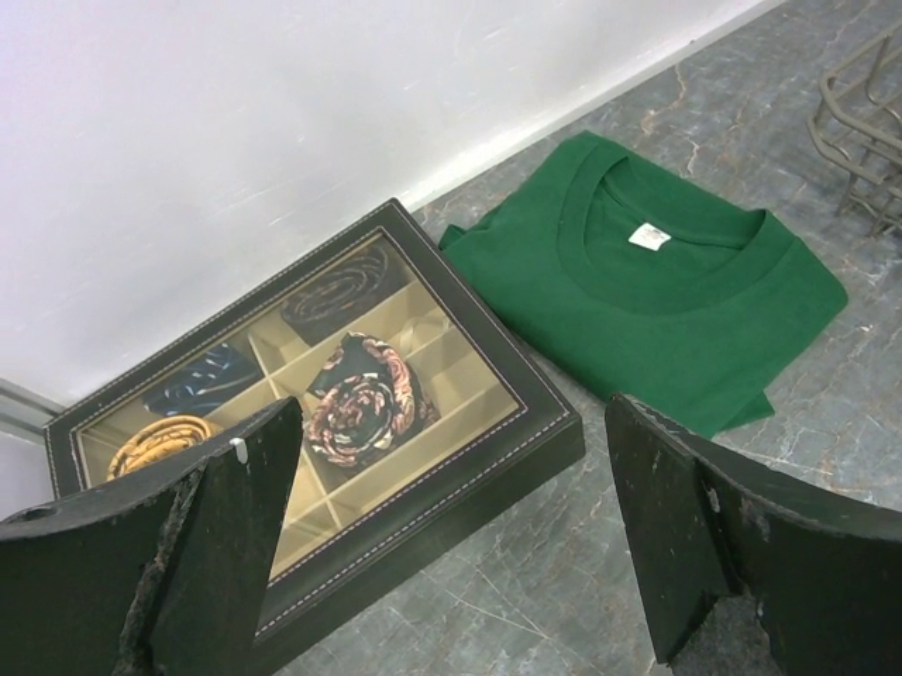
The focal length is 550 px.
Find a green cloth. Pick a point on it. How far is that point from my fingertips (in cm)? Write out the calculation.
Where the fingertips would meet: pixel (452, 408), depth ≈ 14.9 cm
Green cloth: pixel (687, 327), depth ≈ 40.3 cm
Forward = object depth − fingertip depth = 40.3 − 14.9 = 25.4 cm
Right of the fingertips ≈ 16.9 cm
Down from the fingertips ≈ -2.8 cm
Total distance = √(forward² + right² + down²) = √(25.4² + 16.9² + (-2.8)²) = 30.6 cm
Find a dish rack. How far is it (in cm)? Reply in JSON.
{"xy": [856, 123], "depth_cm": 41.8}
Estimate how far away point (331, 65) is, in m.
0.446
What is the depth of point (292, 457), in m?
0.143
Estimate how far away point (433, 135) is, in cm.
54.0
